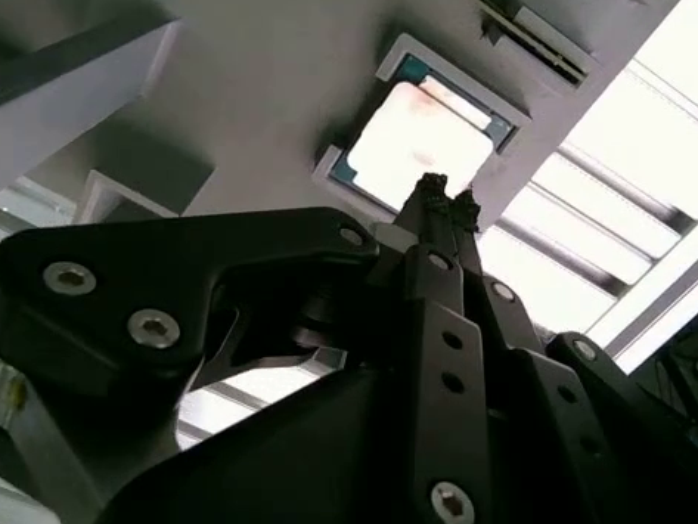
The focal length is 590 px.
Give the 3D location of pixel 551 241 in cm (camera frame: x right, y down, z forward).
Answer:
(8.9, -0.9, 25.3)

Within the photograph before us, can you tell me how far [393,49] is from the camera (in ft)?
0.650

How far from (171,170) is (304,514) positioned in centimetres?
18.8

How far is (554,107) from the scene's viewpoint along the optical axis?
8.38 inches

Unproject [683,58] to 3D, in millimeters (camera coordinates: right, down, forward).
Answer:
(123, -75, 206)

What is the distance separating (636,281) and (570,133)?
82mm

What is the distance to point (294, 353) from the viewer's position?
0.363ft

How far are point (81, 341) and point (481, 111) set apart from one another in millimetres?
170

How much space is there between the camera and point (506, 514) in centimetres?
7.2

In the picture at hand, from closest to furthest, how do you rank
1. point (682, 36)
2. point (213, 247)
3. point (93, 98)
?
point (213, 247) → point (93, 98) → point (682, 36)

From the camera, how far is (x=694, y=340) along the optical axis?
1.190 metres

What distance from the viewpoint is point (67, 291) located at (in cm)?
7.6

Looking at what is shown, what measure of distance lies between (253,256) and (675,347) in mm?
1327

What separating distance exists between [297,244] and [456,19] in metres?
0.134

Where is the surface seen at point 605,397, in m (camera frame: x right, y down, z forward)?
(0.047, 0.025, 0.104)

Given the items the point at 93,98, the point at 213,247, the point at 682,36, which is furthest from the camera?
the point at 682,36

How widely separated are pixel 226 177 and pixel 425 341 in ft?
0.563

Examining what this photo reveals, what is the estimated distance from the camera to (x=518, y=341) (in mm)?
110

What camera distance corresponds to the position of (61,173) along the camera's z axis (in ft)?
0.817

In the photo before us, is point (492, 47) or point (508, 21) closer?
point (508, 21)

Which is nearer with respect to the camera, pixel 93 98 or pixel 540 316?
pixel 93 98

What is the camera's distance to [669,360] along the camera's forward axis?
1149mm

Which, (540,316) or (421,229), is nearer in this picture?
(421,229)
